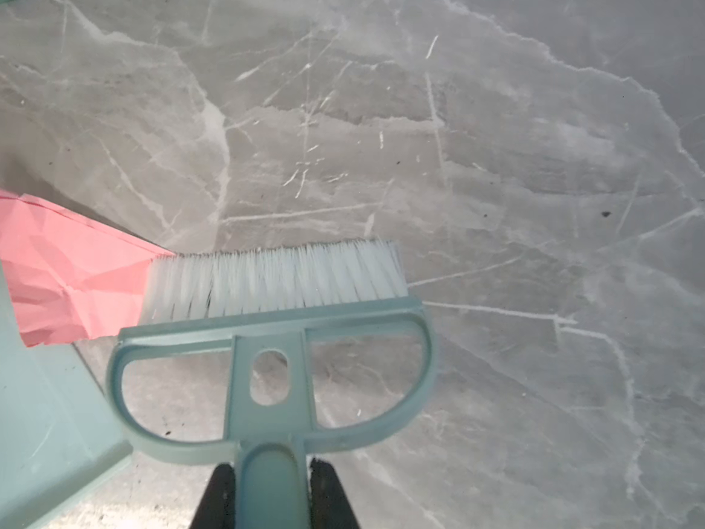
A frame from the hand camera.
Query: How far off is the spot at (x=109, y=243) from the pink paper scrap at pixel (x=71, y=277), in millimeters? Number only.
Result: 21
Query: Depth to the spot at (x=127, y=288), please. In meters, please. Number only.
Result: 0.162
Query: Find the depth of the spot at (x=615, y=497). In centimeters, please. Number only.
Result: 19.2
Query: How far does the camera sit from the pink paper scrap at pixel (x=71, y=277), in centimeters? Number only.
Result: 15.7
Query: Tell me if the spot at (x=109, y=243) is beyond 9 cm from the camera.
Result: Yes.
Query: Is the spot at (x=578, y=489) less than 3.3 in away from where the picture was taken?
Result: No.
